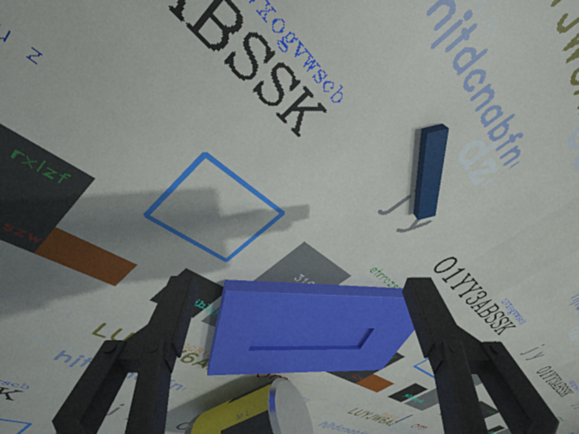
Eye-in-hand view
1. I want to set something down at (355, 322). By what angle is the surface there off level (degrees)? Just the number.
0
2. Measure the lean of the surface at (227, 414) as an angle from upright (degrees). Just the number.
19
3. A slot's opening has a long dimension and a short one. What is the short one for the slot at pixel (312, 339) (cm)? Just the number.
3
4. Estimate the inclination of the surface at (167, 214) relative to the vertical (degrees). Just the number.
90
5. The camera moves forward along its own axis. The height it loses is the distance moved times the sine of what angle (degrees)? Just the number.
50
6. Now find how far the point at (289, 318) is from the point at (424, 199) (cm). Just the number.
13
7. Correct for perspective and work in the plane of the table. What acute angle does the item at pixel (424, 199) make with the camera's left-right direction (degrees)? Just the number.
80
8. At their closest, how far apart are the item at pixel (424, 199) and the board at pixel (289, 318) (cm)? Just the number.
7
